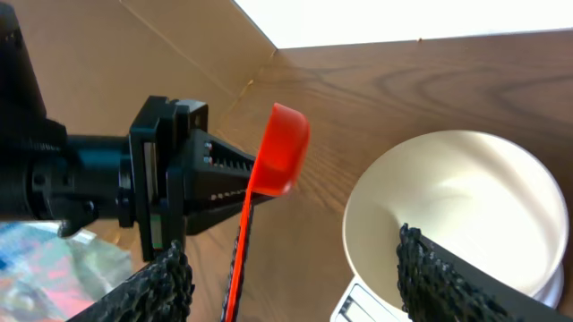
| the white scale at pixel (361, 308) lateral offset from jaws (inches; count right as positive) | 3.3 |
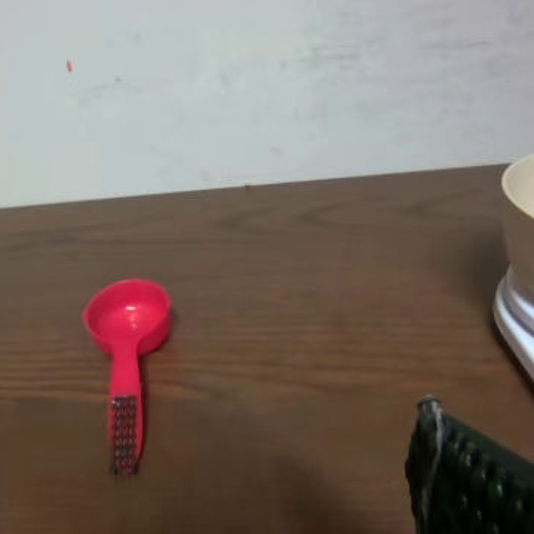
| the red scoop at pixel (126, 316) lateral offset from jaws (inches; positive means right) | -2.3 |
